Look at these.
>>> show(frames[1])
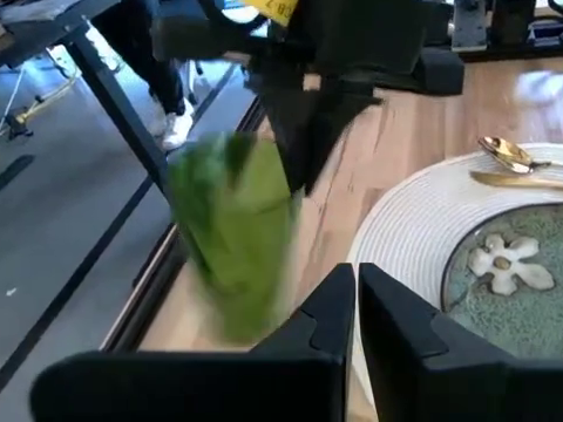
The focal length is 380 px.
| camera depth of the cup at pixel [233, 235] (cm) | 24 |
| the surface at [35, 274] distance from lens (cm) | 179 |
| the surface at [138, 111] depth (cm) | 267 |
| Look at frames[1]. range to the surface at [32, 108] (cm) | 331 |
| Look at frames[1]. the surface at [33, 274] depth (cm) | 180 |
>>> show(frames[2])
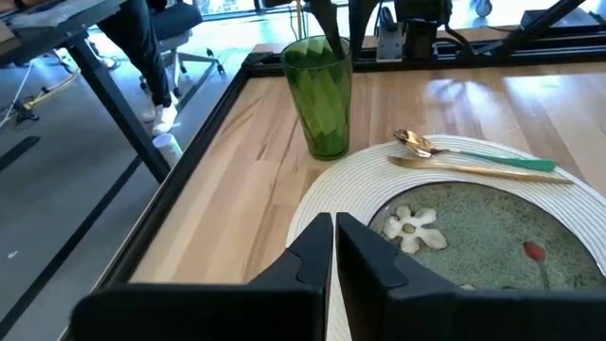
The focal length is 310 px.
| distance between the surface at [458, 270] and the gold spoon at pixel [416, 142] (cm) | 19 |
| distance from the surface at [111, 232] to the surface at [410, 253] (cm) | 164 |
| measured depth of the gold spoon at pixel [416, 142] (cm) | 43 |
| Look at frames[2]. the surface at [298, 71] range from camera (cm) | 36 |
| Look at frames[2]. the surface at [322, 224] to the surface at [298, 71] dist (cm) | 30 |
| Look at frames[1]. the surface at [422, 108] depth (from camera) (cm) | 52 |
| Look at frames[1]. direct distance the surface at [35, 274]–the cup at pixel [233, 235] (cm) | 189 |
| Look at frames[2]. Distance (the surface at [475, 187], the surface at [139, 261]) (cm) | 42 |
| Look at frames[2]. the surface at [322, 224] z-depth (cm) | 9 |
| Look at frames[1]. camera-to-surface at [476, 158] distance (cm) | 42 |
